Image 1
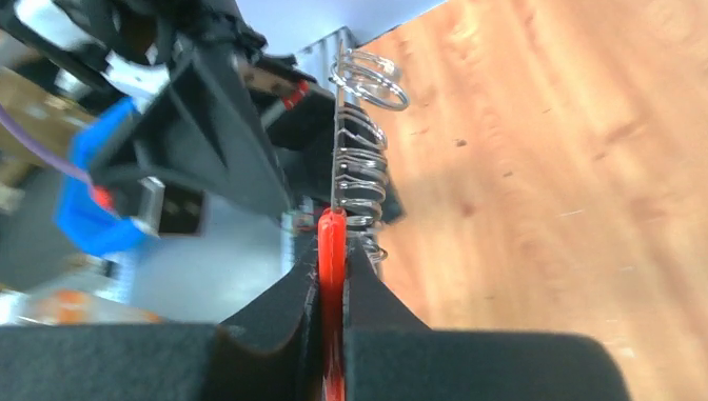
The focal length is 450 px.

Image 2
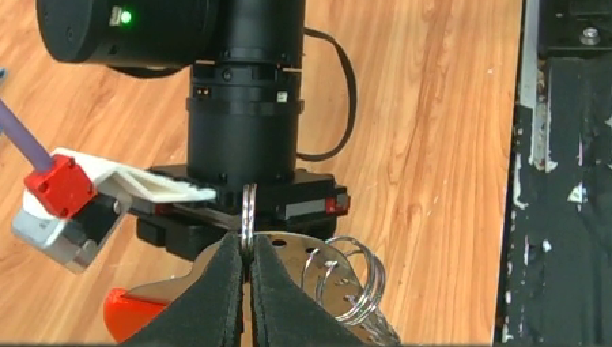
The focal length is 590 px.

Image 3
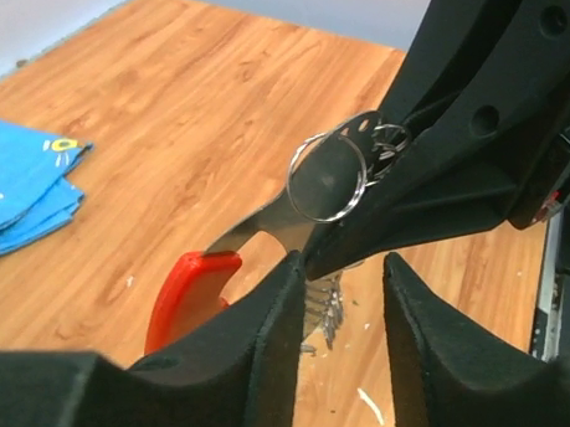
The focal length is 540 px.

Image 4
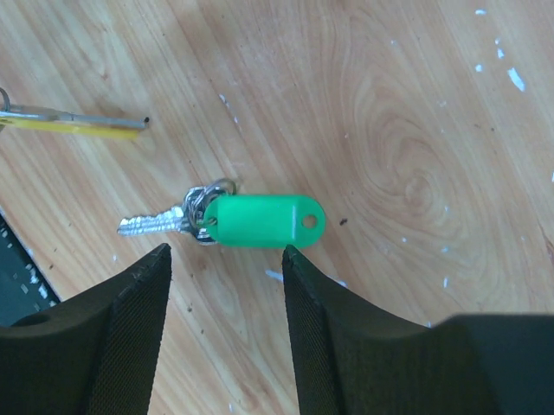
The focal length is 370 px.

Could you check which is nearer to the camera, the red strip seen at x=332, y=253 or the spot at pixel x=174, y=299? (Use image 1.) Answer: The red strip seen at x=332, y=253
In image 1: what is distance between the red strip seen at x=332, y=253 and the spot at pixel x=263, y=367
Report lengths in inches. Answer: 2.6 in
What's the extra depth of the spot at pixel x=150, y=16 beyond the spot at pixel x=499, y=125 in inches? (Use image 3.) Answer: 28.6 in
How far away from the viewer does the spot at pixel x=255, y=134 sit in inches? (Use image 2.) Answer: 10.7 in
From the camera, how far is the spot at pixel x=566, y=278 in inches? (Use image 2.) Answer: 14.1 in
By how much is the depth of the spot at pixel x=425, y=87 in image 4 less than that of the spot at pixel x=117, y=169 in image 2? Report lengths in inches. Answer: 3.8 in
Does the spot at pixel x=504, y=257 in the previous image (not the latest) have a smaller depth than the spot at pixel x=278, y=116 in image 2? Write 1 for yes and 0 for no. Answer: 0
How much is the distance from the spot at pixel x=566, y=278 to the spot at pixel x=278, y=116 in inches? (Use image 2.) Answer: 8.0 in
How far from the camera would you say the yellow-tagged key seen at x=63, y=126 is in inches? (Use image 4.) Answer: 5.9 in
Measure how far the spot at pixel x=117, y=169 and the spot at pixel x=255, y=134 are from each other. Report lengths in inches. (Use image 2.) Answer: 2.6 in
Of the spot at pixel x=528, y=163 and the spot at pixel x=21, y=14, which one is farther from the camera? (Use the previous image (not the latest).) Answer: The spot at pixel x=21, y=14
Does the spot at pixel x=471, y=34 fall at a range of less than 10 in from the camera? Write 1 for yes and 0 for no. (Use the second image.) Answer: 0
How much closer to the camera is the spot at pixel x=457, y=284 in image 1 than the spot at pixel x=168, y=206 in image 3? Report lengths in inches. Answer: 4.2 in
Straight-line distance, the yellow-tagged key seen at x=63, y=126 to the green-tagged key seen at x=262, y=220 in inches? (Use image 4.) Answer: 3.7 in
